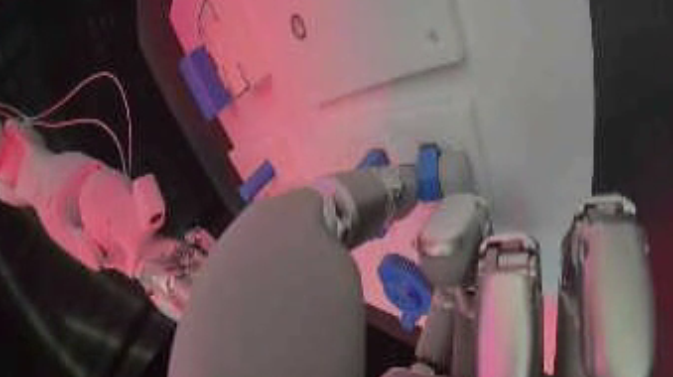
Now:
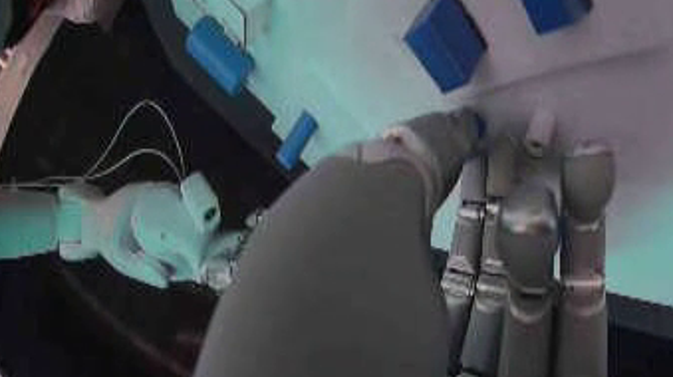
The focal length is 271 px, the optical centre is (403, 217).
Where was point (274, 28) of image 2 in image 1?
[263, 95]
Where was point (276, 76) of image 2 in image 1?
[251, 121]
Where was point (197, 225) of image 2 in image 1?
[142, 223]
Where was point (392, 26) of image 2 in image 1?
[350, 145]
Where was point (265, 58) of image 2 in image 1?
[245, 105]
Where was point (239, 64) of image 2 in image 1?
[220, 98]
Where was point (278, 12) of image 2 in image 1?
[271, 89]
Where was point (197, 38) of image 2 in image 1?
[191, 62]
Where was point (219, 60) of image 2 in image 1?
[208, 93]
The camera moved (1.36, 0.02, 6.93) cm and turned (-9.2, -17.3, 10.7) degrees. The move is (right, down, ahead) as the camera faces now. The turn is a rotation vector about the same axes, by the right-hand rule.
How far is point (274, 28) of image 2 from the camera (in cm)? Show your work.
Match in image 1: (263, 95)
Lens distortion: too large to triangulate
Depth by eye: about 15.4 cm
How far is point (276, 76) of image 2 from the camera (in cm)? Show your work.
Match in image 1: (251, 121)
Lens distortion: too large to triangulate
Depth by eye: about 20.7 cm
